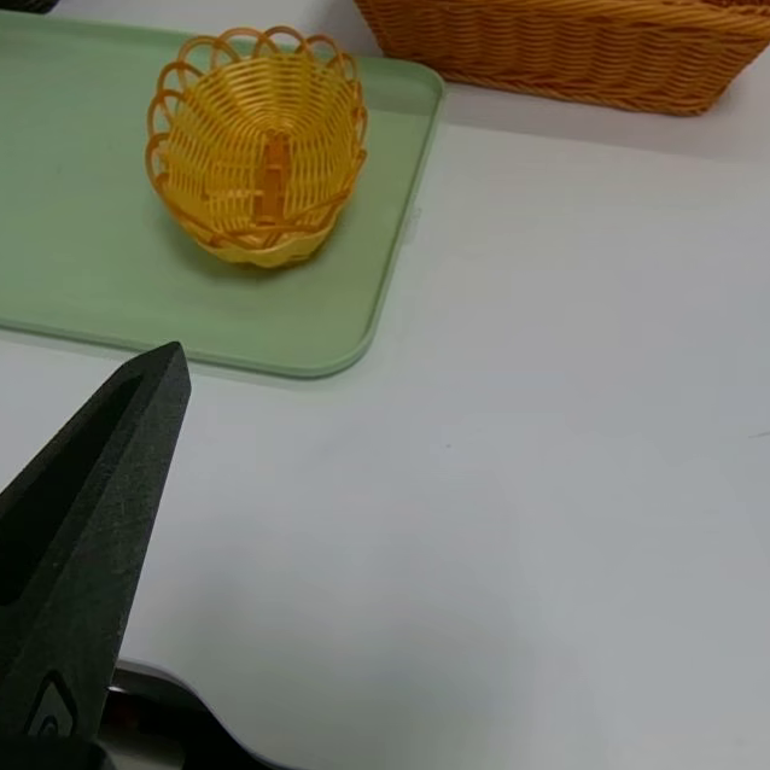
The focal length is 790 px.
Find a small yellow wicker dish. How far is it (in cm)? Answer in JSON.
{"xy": [257, 114], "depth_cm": 48.6}
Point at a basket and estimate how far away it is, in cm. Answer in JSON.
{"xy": [643, 53], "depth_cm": 47.2}
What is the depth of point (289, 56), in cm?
47.9
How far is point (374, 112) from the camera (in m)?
0.513
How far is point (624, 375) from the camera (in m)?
0.395
